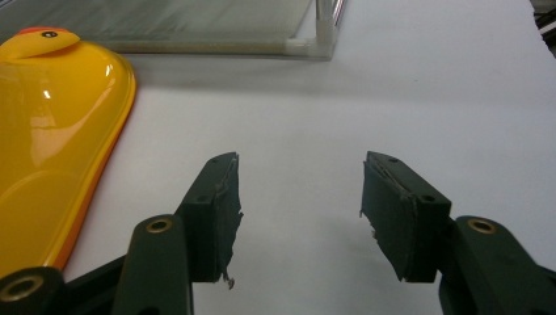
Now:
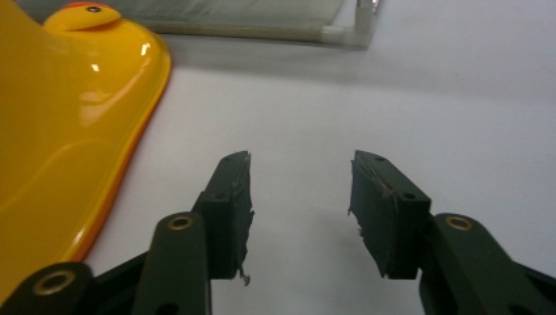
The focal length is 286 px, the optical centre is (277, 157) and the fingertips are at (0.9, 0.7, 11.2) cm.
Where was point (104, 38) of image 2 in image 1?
[61, 63]
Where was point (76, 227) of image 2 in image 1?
[42, 257]
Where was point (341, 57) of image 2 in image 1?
[306, 68]
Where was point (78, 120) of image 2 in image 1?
[36, 150]
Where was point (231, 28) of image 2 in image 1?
[196, 45]
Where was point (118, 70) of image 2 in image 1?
[80, 94]
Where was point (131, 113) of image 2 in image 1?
[96, 138]
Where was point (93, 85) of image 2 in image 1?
[52, 113]
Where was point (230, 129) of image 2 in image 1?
[200, 148]
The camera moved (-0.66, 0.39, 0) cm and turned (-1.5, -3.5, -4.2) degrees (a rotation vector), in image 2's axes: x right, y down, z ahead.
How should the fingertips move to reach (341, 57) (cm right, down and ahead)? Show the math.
In image 1: (306, 68)
Lens distortion: small
Without the rotation = (306, 68) rotated by (1.5, 3.5, 4.2) degrees = (331, 62)
Parallax in x = 331 - 341 = -10 px
Pixels from centre = 331 - 277 = 54 px
Depth = (focal length * move right - pixels from centre * move ahead) / parallax = (286 * (-0.66) - 54 * 0) / (-10) = (-188.76 - 0) / (-10) = -188.76 / (-10) = 18.9 cm
Right of the camera = (x - centre x) * depth / focal length = (341 - 277) * 18.9 / 286 = 4.2 cm
Down from the camera = (y - centre y) * depth / focal length = (57 - 157) * 18.9 / 286 = -6.6 cm
Offset = (right, down, depth) - fingertips = (4.2, -6.6, 18.9) - (0.9, 0.7, 11.2) = (3.3, -7.3, 7.7) cm
Between the fingers? no
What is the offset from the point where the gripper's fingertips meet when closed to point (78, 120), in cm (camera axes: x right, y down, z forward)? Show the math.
In image 1: (36, 150)
Lens distortion: small, but the point shifts too little to triangulate reliably
Estimated depth: about 16.2 cm
Right of the camera = (x - centre x) * depth / focal length = (78 - 277) * 16.2 / 286 = -11.3 cm
Down from the camera = (y - centre y) * depth / focal length = (120 - 157) * 16.2 / 286 = -2.1 cm
Offset = (right, down, depth) - fingertips = (-11.3, -2.1, 16.2) - (0.9, 0.7, 11.2) = (-12.2, -2.8, 5.0) cm
Between the fingers? no
